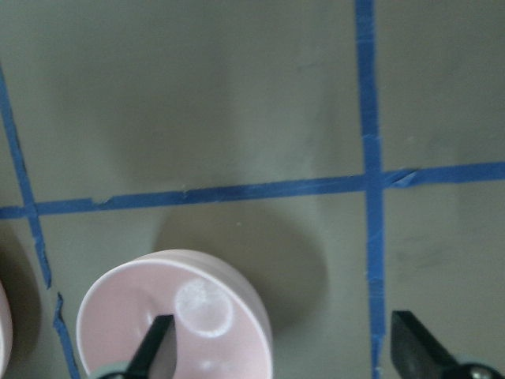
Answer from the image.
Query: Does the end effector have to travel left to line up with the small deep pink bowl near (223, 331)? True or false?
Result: true
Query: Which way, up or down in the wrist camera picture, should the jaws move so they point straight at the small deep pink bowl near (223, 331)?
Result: down
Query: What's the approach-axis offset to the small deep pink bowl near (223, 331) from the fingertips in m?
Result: 0.091 m
